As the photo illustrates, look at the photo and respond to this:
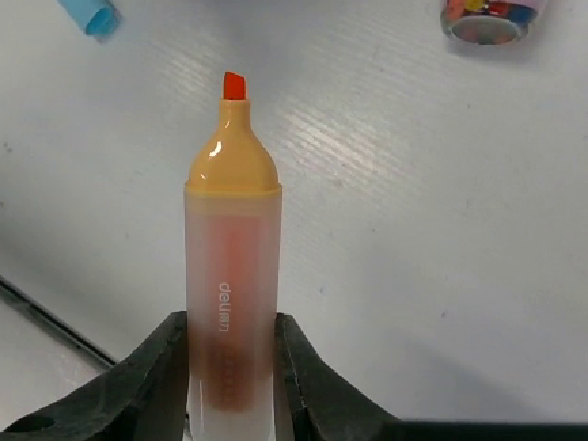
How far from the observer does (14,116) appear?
0.363m

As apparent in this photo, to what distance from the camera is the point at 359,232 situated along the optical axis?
0.307m

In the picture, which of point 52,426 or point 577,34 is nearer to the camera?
point 52,426

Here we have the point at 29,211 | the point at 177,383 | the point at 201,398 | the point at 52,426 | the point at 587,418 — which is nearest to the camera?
the point at 52,426

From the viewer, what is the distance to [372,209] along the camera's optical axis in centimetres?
30.6

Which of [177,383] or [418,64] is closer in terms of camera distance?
[177,383]

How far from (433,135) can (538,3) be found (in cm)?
7.6

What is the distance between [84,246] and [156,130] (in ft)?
0.300

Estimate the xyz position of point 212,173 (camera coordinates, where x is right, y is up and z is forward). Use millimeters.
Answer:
(-19, 11, 124)

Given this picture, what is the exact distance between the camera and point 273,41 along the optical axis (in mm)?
322

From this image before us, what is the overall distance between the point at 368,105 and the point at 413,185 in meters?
0.052

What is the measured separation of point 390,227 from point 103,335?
19.9 centimetres

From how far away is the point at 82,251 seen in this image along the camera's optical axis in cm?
34.8

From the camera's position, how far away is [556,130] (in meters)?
0.286

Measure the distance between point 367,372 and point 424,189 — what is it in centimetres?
10.8

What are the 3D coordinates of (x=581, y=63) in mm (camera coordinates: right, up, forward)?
(145, 79, 285)

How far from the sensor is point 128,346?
339 mm

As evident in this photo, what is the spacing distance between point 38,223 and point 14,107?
0.273 feet

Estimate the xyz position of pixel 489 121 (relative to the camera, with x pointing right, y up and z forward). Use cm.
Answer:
(10.3, 5.2, 29.4)

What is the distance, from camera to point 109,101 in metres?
0.346

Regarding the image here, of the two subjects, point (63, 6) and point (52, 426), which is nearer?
point (52, 426)

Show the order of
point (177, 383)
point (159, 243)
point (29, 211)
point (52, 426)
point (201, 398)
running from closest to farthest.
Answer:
point (52, 426) < point (177, 383) < point (201, 398) < point (159, 243) < point (29, 211)

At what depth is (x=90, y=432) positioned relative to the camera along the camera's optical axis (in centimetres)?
6.6
